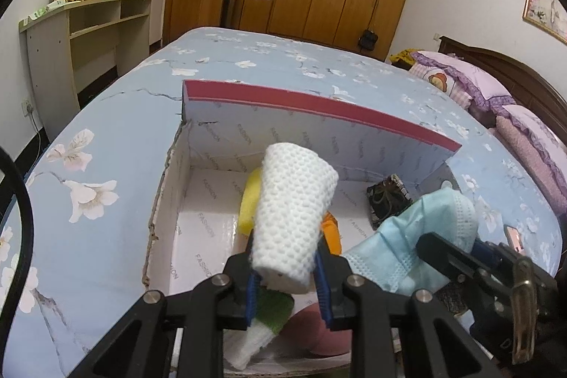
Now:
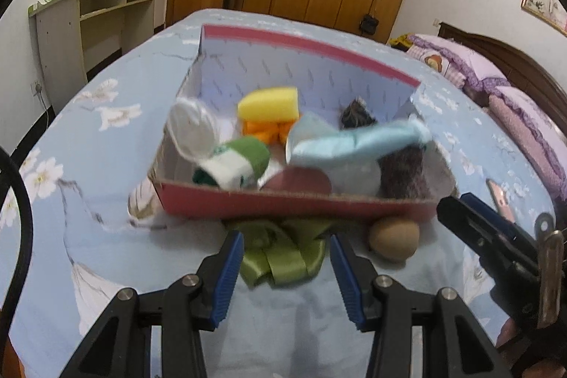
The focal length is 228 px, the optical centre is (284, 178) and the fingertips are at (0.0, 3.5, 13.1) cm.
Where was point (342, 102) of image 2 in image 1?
[370, 172]
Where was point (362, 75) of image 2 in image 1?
[398, 142]
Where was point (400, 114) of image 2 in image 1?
[431, 179]
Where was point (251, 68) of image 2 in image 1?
[256, 138]
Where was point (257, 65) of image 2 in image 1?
[265, 133]
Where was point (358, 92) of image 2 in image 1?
[391, 161]
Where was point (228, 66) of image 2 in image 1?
[224, 136]
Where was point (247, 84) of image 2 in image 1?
[252, 157]
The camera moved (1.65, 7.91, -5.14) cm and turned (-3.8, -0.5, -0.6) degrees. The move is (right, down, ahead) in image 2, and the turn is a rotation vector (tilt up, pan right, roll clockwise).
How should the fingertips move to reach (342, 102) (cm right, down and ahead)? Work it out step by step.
In image 1: (370, 172)
Lens distortion: too large to triangulate
Depth ≈ 28.2 cm
Right of the camera ≈ 7.7 cm
Down from the camera ≈ -10.1 cm
Offset = (right, down, depth) - fingertips = (7.7, -10.1, 28.2) - (0.0, 3.5, 13.1) = (7.7, -13.6, 15.1) cm
Between the fingers? no
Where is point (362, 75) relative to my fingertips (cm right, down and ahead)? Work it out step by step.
In image 1: (398, 142)
Lens distortion: too large to triangulate
Depth ≈ 24.4 cm
Right of the camera ≈ 9.4 cm
Down from the camera ≈ -12.5 cm
Offset = (right, down, depth) - fingertips = (9.4, -12.5, 24.4) - (0.0, 3.5, 13.1) = (9.4, -16.0, 11.3) cm
Between the fingers? no
